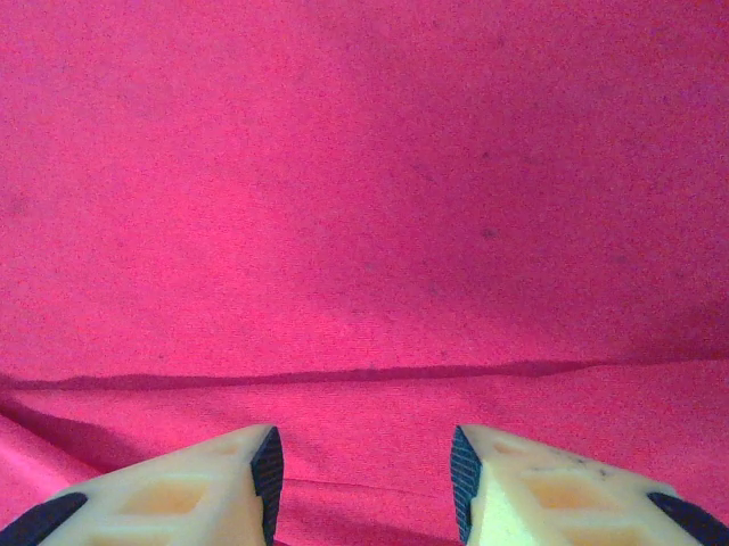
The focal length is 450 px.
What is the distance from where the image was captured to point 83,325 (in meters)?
0.180

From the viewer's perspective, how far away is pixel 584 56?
125 millimetres

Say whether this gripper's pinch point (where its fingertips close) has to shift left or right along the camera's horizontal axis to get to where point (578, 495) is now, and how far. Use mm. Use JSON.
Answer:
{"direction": "right", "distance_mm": 32}

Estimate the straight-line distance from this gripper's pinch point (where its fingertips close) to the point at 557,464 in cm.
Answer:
3.8

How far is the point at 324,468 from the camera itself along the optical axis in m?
0.152

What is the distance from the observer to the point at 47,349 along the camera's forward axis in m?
0.187

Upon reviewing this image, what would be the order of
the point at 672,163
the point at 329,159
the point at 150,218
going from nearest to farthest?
the point at 672,163 → the point at 329,159 → the point at 150,218

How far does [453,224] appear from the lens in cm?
13.8

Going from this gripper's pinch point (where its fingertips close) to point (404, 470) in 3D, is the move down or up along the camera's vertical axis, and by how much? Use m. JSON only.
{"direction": "down", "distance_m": 0.027}

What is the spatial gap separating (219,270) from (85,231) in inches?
2.49

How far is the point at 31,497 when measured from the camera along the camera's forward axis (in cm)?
18.6

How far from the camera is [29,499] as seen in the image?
0.187 metres

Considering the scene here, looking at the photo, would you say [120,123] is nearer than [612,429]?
No

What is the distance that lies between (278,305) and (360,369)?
36mm

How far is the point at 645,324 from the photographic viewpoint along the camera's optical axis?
0.125 meters

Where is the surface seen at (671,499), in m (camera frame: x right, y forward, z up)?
(0.043, 0.062, -0.031)

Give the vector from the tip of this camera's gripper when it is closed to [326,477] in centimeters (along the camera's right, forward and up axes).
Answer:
(-1.4, 5.9, -3.3)

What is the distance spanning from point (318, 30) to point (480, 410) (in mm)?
133

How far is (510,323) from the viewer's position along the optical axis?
0.443 ft

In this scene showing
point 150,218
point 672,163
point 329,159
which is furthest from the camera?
point 150,218

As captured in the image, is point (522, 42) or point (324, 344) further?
point (324, 344)

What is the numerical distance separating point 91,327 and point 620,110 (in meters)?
0.201

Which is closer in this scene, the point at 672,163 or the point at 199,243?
the point at 672,163

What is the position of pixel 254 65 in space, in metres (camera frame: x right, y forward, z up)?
(-0.038, 0.154, 0.073)

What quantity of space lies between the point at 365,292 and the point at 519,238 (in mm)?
51

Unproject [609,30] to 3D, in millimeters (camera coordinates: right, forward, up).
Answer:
(68, 123, 69)

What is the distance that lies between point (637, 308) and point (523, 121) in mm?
63
